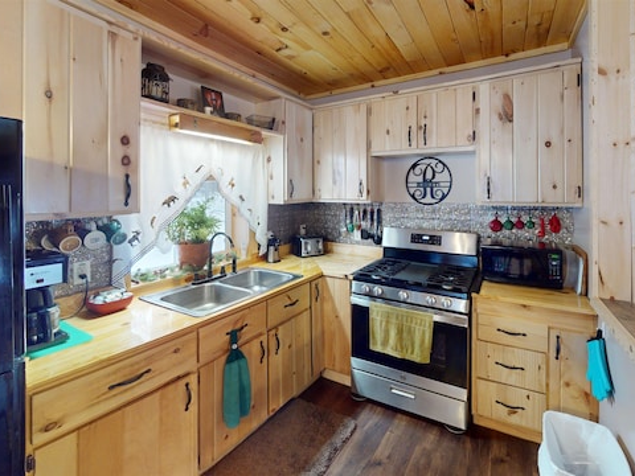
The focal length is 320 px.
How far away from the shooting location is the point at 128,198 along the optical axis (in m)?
1.64

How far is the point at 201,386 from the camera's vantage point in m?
1.68

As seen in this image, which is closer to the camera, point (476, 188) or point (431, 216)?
point (476, 188)

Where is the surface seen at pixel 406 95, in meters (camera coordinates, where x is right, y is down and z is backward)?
(0.69, -1.09, -2.43)

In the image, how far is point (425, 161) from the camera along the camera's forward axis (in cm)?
268

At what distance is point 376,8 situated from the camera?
1.74 metres

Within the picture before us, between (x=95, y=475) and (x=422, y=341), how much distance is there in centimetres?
170

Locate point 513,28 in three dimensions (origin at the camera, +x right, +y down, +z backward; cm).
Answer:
(120, -128, -188)

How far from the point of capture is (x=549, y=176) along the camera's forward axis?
196 centimetres

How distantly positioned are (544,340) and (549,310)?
0.61 ft

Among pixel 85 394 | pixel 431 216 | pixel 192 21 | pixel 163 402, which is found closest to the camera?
pixel 85 394

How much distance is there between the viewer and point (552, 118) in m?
1.93

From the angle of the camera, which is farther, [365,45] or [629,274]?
[365,45]

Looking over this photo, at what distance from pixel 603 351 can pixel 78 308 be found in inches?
103

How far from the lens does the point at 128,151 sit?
162 centimetres

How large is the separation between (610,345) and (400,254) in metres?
1.51

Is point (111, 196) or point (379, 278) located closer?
point (111, 196)

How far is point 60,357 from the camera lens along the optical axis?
129 cm

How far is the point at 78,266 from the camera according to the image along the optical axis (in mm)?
1770

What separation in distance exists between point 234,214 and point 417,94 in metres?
1.70

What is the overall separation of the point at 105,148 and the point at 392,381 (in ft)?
6.97

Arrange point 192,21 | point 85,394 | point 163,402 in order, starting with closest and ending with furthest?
point 85,394, point 163,402, point 192,21

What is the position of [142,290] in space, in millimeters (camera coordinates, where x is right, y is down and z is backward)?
(-1055, 318, -2068)
